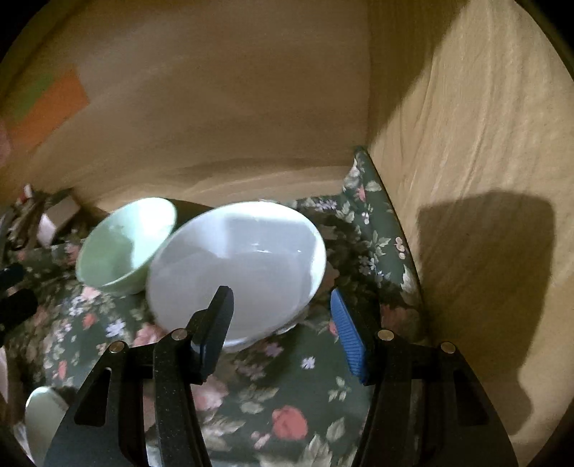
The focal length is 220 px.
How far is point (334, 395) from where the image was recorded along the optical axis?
12.6cm

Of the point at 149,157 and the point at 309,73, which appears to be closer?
the point at 309,73

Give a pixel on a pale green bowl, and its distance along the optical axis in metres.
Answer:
(126, 244), 0.256 metres

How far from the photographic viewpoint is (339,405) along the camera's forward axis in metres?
0.120

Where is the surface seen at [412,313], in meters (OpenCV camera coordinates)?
(0.090, 0.051, 0.124)

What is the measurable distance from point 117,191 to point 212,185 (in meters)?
0.150

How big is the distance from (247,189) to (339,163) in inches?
4.61

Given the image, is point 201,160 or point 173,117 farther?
point 201,160

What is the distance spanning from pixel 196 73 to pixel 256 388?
28.2 cm

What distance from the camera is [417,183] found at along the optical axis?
5.41 inches

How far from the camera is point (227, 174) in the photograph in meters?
0.253

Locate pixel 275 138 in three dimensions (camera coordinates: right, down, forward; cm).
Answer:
(-0.5, -10.8, 22.3)

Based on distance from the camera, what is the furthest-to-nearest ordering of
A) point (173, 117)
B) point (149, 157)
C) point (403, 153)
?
point (149, 157)
point (173, 117)
point (403, 153)

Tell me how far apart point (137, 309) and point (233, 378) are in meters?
0.130

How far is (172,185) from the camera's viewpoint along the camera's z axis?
0.258 metres

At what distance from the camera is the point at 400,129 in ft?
0.477

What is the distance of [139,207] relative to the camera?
0.855 ft

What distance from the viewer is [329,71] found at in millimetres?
167
